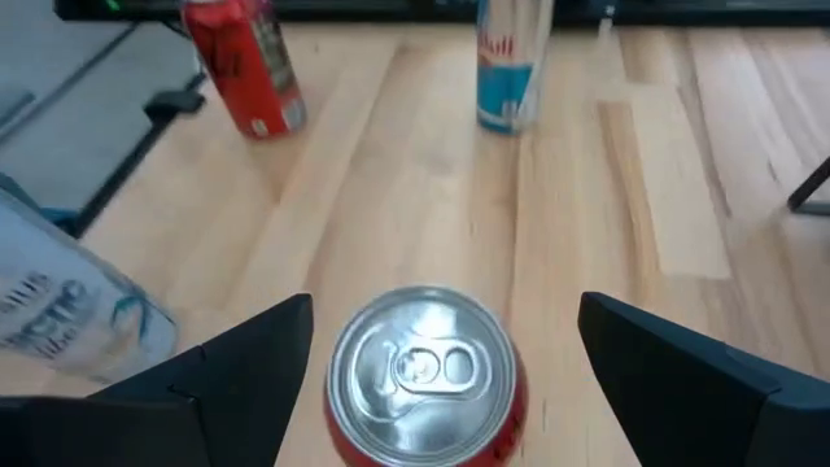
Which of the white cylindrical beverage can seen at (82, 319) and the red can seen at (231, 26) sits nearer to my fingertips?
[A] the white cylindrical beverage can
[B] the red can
[A]
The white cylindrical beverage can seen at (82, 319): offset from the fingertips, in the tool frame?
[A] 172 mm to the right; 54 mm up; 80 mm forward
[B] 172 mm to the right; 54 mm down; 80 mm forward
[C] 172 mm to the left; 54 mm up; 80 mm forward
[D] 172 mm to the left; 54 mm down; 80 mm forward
[D]
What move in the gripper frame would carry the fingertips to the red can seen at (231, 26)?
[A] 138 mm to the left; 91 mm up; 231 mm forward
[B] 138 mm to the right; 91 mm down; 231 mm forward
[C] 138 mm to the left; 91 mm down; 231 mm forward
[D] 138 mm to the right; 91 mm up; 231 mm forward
[A]
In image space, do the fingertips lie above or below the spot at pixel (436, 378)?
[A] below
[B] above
[B]
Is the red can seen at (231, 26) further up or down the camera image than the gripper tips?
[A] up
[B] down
[A]
